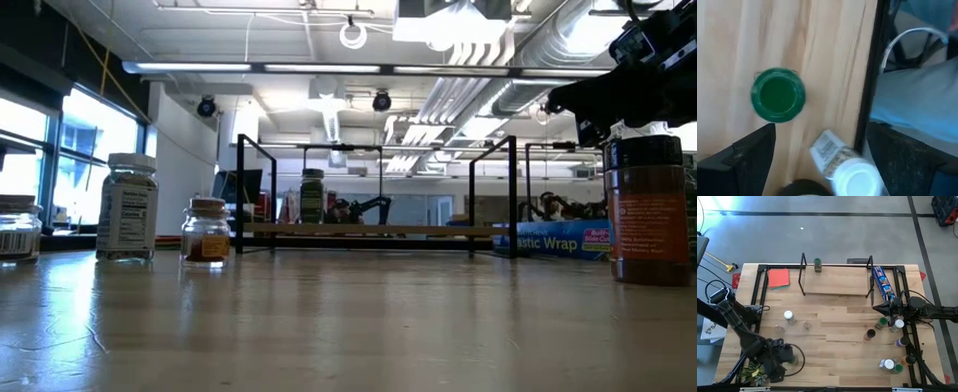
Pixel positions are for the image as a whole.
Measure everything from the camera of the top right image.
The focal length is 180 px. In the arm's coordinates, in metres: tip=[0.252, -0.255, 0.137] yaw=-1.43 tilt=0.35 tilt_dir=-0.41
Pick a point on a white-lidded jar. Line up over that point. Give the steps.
White-lidded jar: pixel (845, 166)
Spot straight below the gripper: (791, 107)
Gap right in the picture ≈ 0.041 m
Gap up in the picture ≈ -0.049 m
Picture right, in the arm's axes = (cos(yaw), sin(yaw)) = (cos(-1.43), sin(-1.43)) = (0.140, -0.990)
Picture up, in the arm's axes = (-sin(yaw), cos(yaw)) = (0.990, 0.140)
Move = gap right × picture right + gap up × picture up = 0.041 × (0.140, -0.990) + (-0.049) × (0.990, 0.140) = (-0.043, -0.047) m
Target = tip + move = (0.252, -0.255) + (-0.043, -0.047) = (0.209, -0.302) m
Distance to move = √((-0.043)² + (-0.047)²) = 0.064 m
Lined up before the move (within 0.02 m)? 0.064 ≥ 0.02, so no
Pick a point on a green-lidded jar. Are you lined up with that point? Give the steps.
Green-lidded jar: pixel (778, 93)
Spot straight below the gripper: (791, 107)
Gap right in the picture ≈ -0.023 m
Gap up in the picture ≈ 0.021 m
Picture right, in the arm's axes = (cos(yaw), sin(yaw)) = (cos(-1.43), sin(-1.43)) = (0.140, -0.990)
Picture up, in the arm's axes = (-sin(yaw), cos(yaw)) = (0.990, 0.140)
Move = gap right × picture right + gap up × picture up = -0.023 × (0.140, -0.990) + 0.021 × (0.990, 0.140) = (0.018, 0.026) m
Target = tip + move = (0.252, -0.255) + (0.018, 0.026) = (0.270, -0.229) m
Distance to move = √(0.018² + 0.026²) = 0.032 m
Lined up (within 0.02 m)? 0.032 ≥ 0.02, so no
